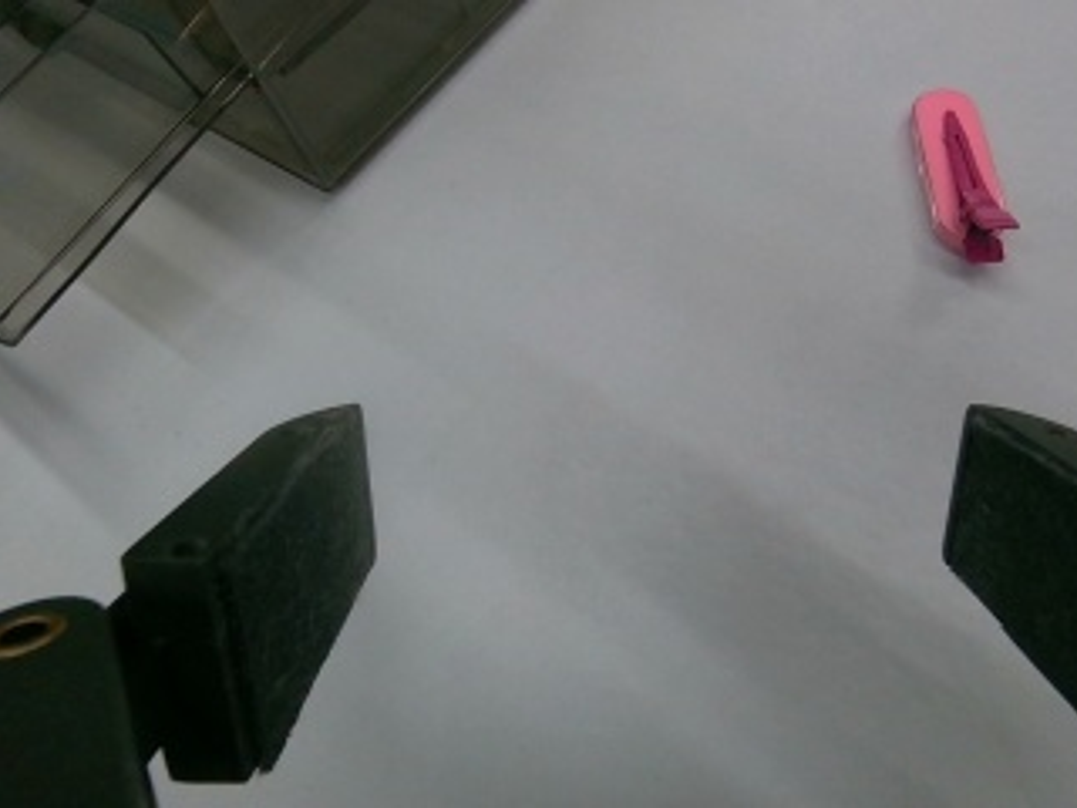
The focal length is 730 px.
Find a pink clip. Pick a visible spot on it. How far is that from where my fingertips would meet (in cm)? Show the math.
Where the fingertips would meet: at (659, 446), depth ≈ 11.2 cm
Pink clip: at (970, 217), depth ≈ 15.2 cm
Forward = object depth - fingertip depth = 15.2 - 11.2 = 4.0 cm
Right of the fingertips ≈ 6.8 cm
Down from the fingertips ≈ -4.5 cm
Total distance = √(forward² + right² + down²) = √(4.0² + 6.8² + (-4.5)²) = 9.1 cm
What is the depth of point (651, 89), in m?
0.20
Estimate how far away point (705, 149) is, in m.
0.18
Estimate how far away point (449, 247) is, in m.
0.18
